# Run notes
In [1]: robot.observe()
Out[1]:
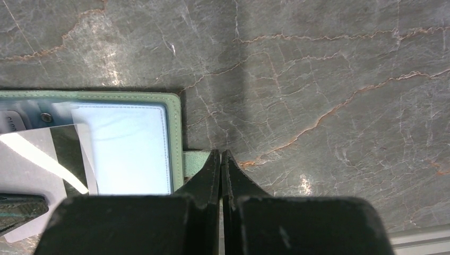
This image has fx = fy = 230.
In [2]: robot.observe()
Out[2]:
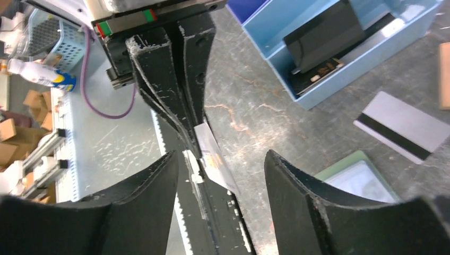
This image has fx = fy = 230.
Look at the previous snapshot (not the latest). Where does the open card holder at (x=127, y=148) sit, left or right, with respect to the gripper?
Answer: left
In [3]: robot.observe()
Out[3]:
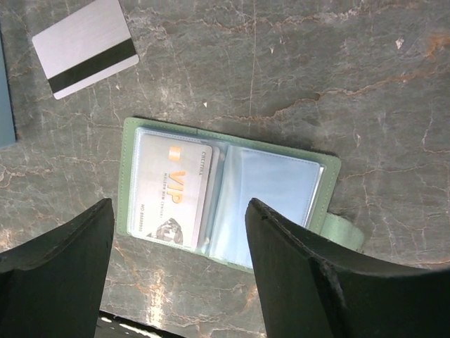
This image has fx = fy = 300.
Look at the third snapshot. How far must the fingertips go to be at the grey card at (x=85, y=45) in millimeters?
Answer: 163 mm
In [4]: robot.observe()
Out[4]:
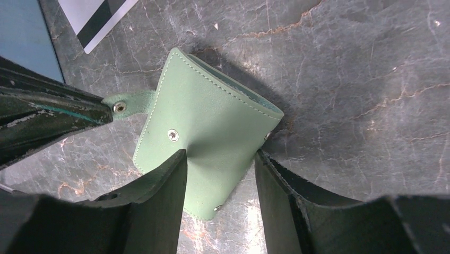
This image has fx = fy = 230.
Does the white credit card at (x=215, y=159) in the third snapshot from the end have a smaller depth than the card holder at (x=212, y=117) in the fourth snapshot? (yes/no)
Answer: no
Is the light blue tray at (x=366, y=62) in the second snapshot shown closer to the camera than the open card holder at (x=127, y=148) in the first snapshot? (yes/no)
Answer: no
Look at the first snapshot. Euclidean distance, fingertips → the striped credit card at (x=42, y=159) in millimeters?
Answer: 107 mm
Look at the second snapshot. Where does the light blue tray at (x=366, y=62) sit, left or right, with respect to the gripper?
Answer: right
